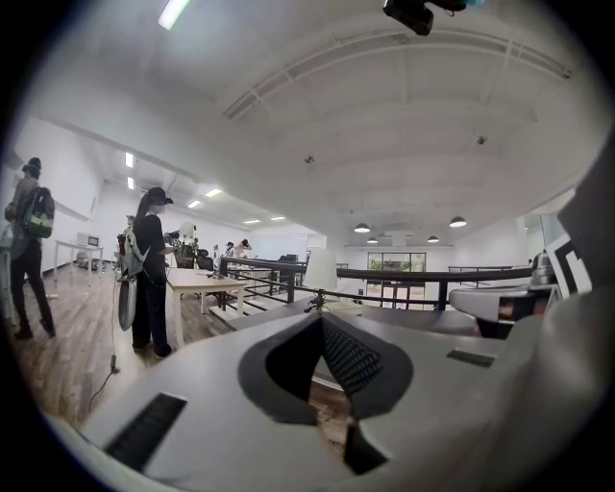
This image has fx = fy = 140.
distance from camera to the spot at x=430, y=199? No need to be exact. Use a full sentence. The spot at x=430, y=199 has a depth from the camera of 399 cm.
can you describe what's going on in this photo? it's a fisheye view of a bright, open room with white walls, a wood-look floor and a dark railing. a couple of people wearing caps and backpacks are standing on the left near some tables. a big grey piece of equipment with a dark-edged opening fills the foreground.
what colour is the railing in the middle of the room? black
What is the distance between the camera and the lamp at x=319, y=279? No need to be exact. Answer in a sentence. The camera's distance to the lamp at x=319, y=279 comes out to 62 cm.
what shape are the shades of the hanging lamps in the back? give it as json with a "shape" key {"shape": "dome"}
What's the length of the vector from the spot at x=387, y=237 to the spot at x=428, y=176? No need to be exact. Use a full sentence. The vector from the spot at x=387, y=237 to the spot at x=428, y=176 has a length of 308 cm.
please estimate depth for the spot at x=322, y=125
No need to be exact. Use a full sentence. Along the camera's viewing axis, the spot at x=322, y=125 is 226 cm out.
